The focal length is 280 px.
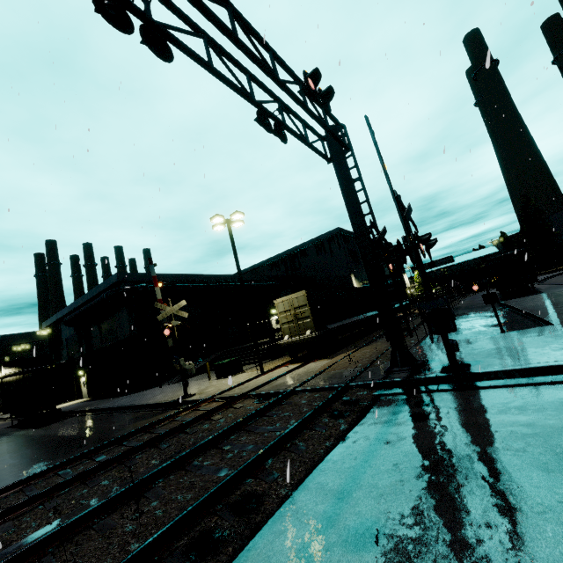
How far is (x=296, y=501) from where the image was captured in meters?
4.09

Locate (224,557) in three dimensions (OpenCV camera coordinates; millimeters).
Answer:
(-674, 3278, 3346)

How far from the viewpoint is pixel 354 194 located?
9906 millimetres

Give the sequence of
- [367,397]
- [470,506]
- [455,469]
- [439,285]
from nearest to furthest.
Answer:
[470,506]
[455,469]
[367,397]
[439,285]

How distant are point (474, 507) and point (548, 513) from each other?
0.65 metres

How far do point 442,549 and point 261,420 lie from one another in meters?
5.80

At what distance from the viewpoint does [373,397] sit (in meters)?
7.75

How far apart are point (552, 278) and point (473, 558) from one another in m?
53.9

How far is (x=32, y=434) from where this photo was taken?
1711 cm

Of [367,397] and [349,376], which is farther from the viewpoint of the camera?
[349,376]

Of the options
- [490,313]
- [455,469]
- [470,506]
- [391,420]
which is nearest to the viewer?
[470,506]

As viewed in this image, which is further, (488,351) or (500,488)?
(488,351)

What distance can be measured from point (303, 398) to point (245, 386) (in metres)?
4.96

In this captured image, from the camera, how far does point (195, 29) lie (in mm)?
5941

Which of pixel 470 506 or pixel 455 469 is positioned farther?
pixel 455 469

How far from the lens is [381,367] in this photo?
10172 mm

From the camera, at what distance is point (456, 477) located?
3750 millimetres

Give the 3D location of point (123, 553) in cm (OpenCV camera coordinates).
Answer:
(-211, 364, 376)

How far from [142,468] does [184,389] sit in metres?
7.70

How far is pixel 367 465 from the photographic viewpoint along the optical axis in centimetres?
456

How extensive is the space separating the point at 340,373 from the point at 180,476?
6759mm

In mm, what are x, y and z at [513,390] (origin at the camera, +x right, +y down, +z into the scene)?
(4973, 2331, 6039)

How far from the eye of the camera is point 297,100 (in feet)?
24.0
